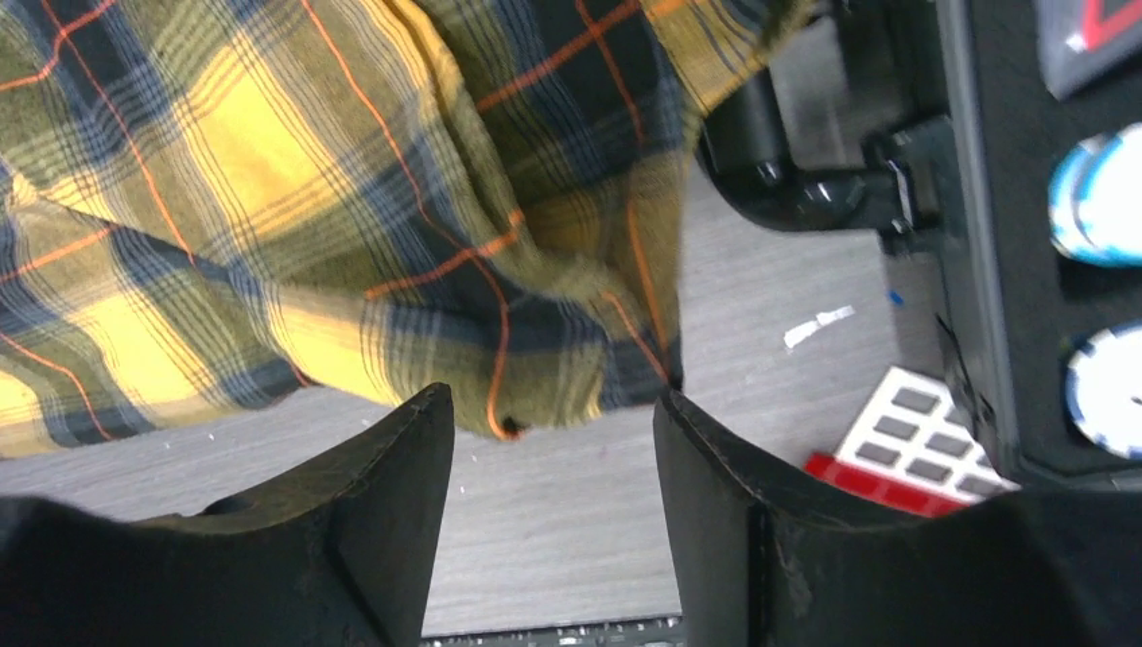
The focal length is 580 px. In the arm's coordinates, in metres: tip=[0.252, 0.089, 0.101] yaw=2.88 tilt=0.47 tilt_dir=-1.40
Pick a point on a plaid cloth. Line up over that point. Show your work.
Plaid cloth: at (338, 192)
Going straight down, the gripper lands at: (576, 344)
Gap right in the image ≈ -0.087 m
Gap up in the image ≈ 0.038 m
Image right, in the arm's axes = (cos(yaw), sin(yaw)) = (cos(2.88), sin(2.88)) = (-0.966, 0.259)
Image up, in the arm's axes = (-sin(yaw), cos(yaw)) = (-0.259, -0.966)
Move = gap right × image right + gap up × image up = -0.087 × (-0.966, 0.259) + 0.038 × (-0.259, -0.966) = (0.074, -0.059) m
New position = tip + move = (0.252, 0.089) + (0.074, -0.059) = (0.326, 0.030) m
Distance to move = √(0.074² + (-0.059)²) = 0.095 m
Lined up already (within 0.02 m)? 0.095 ≥ 0.02, so no
